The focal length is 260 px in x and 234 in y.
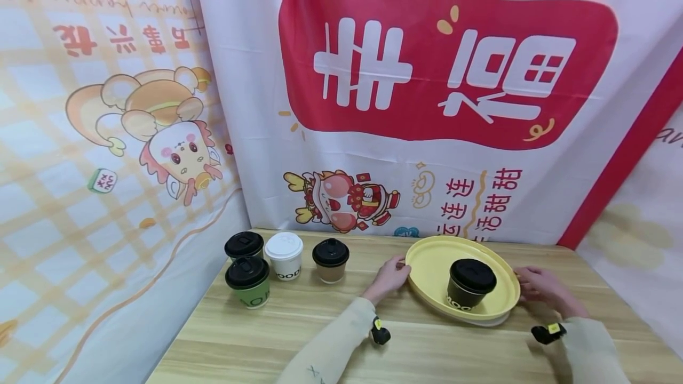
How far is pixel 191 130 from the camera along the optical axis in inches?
23.54

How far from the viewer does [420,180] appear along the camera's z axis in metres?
0.717

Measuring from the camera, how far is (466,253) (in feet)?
2.249

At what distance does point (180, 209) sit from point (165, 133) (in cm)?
18.1

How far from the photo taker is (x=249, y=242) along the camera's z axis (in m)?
0.616

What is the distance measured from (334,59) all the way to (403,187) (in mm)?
397

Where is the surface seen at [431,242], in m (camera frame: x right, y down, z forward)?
(0.229, 0.153, 0.692)

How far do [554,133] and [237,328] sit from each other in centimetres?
85.0

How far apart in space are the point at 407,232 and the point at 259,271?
477 millimetres

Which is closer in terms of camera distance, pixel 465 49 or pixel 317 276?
pixel 465 49

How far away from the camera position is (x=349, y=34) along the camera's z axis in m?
0.518

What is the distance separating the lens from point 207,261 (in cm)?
67.3

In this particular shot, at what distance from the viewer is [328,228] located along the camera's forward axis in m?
0.861

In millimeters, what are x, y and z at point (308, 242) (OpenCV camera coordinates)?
(-120, 176, 798)

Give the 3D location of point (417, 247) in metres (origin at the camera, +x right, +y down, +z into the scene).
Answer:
(0.187, 0.166, 0.683)

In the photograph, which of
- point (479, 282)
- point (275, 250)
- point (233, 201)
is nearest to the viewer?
point (479, 282)

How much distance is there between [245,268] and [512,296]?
0.608m

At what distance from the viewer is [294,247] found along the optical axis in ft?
2.041

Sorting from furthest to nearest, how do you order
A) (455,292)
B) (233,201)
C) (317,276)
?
1. (233,201)
2. (317,276)
3. (455,292)

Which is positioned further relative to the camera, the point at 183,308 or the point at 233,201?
the point at 233,201

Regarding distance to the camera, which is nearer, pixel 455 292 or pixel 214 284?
pixel 455 292

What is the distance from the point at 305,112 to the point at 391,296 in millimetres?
540

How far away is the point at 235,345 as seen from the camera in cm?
51.0
